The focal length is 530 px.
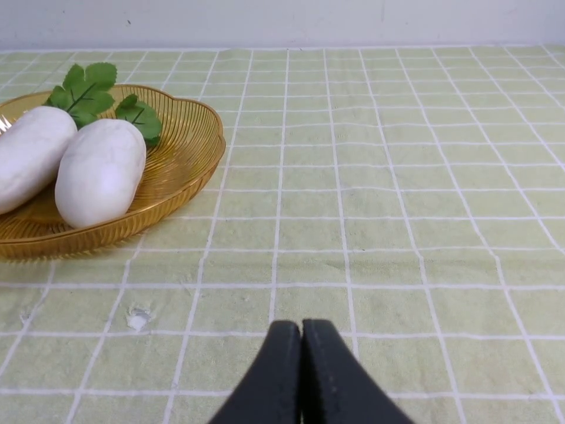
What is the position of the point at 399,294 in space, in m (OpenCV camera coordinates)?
(0.073, 0.052, 0.333)

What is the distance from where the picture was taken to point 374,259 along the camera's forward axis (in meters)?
0.361

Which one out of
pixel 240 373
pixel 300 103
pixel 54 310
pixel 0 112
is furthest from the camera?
pixel 300 103

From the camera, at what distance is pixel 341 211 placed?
16.17 inches

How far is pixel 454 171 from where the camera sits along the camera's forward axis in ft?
1.501

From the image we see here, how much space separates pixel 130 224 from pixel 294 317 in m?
0.127

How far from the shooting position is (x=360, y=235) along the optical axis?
1.264 feet

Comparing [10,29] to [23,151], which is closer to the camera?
[23,151]

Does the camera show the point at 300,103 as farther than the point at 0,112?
Yes

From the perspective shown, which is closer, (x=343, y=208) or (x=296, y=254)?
(x=296, y=254)

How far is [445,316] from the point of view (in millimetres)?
316

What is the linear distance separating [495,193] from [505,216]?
0.108ft

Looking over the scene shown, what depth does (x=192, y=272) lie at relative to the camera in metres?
0.354

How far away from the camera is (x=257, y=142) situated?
511 millimetres

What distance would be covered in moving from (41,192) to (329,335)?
39.0 cm

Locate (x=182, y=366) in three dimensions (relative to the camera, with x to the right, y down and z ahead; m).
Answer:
(-0.055, 0.084, 0.290)

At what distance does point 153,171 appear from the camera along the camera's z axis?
46.6 cm

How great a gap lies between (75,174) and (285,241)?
0.153 meters

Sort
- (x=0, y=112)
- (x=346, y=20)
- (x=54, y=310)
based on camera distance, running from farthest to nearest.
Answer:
1. (x=346, y=20)
2. (x=0, y=112)
3. (x=54, y=310)

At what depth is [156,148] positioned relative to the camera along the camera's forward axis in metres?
0.494

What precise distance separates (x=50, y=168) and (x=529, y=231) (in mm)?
362

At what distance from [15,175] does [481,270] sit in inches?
13.13

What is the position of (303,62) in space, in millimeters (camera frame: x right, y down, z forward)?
(28, -192, 692)
